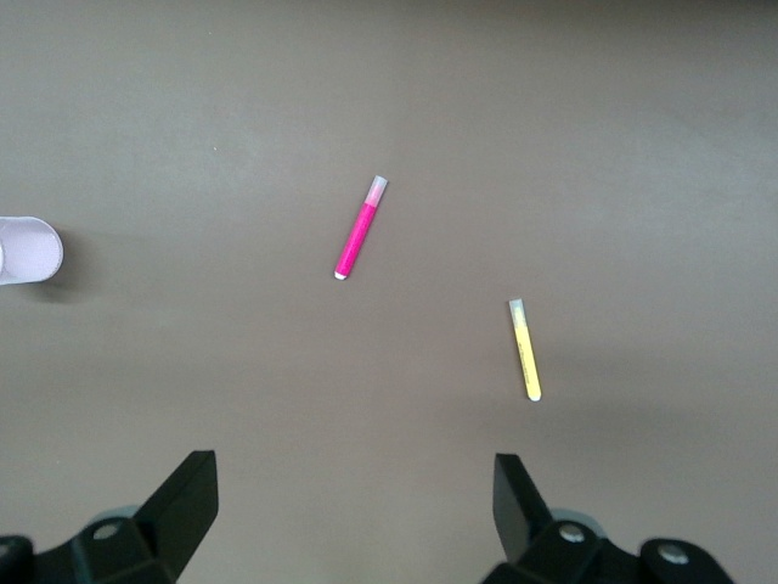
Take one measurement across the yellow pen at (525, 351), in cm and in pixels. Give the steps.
Physical span ≈ 13.3 cm
Endpoints: (515, 299), (535, 400)
Apparent span = √((535 - 515)² + (400 - 299)²) = 103 px
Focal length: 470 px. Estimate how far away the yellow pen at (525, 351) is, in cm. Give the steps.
Distance from the camera = focal length · physical span / apparent span = 470 · 13.3 / 103 = 60.7 cm
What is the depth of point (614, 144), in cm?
55.9
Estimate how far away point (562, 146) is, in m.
0.561
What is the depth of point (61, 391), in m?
0.615
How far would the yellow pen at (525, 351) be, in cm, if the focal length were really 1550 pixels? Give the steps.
Distance from the camera = focal length · physical span / apparent span = 1550 · 13.3 / 103 = 200.1 cm
